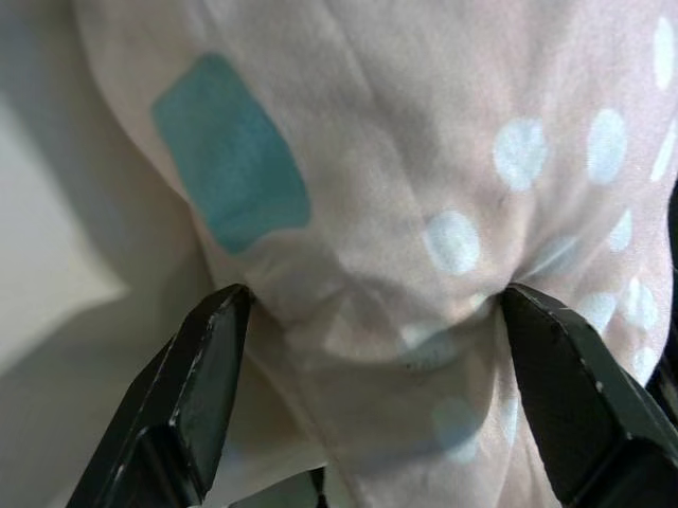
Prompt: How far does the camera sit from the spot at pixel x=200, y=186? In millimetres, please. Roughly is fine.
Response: 82 millimeters

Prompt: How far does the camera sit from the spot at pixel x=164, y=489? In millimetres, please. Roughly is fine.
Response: 69 millimeters

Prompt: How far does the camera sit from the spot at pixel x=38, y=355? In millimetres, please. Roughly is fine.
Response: 98 millimeters

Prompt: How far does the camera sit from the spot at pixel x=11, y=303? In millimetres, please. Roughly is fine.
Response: 95 millimeters

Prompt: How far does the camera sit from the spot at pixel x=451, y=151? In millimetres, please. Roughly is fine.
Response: 76 millimeters

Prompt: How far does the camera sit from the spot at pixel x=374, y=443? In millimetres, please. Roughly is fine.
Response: 98 millimeters

